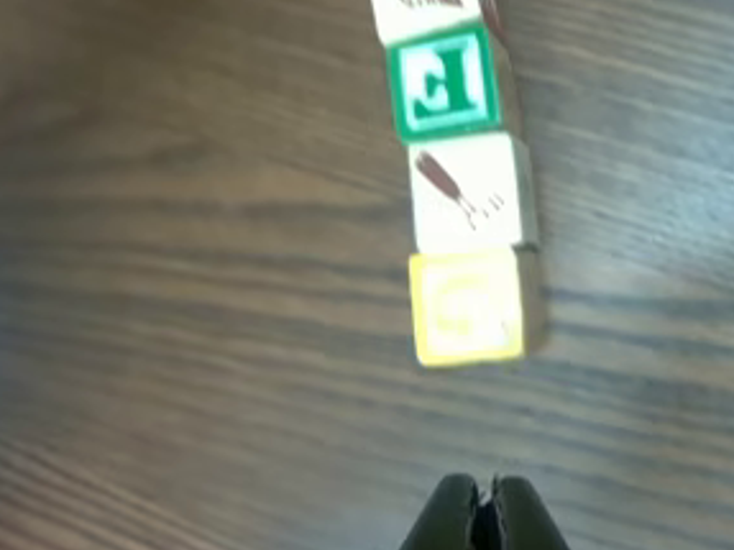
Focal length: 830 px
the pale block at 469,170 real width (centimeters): 3.3
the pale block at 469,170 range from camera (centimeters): 22.5
